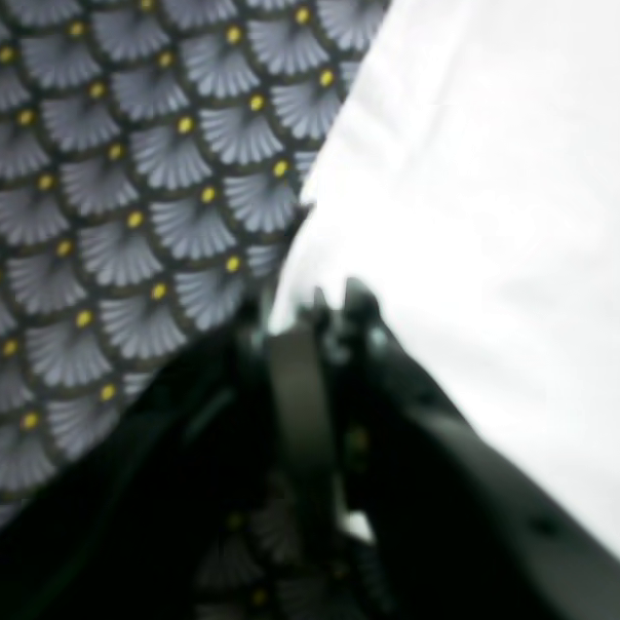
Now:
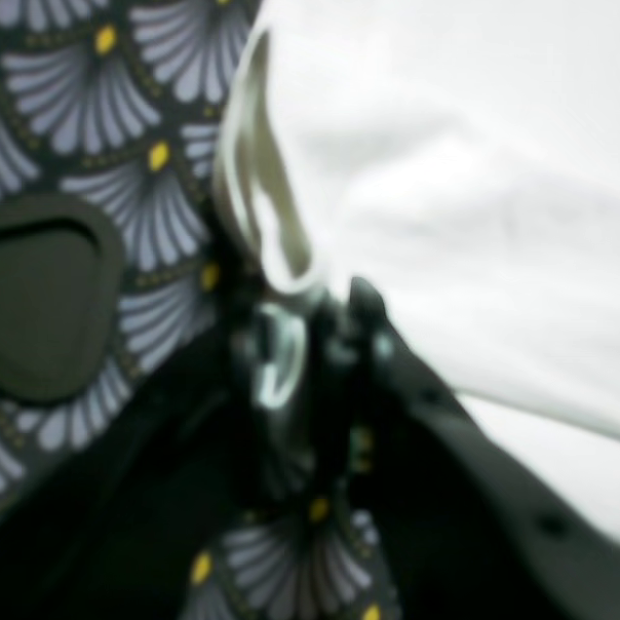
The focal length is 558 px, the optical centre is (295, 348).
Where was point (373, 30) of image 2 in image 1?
[465, 19]
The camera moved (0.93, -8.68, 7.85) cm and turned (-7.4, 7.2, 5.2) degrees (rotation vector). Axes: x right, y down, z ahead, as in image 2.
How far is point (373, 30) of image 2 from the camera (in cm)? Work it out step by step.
In image 1: (465, 19)
Lens distortion: small
Corrected for the turn = (465, 19) rotated by (7.4, -7.2, -5.2) degrees = (367, -88)
Parallax in y = -88 - 30 = -118 px
Pixels from centre = -88 - 348 = -436 px
Depth = (focal length * move down - pixels from centre * move ahead) / parallax = (558 * (-8.68) - (-436) * 7.85) / (-118) = (-4843.44 - (-3422.6)) / (-118) = -1420.84 / (-118) = 12.0 cm
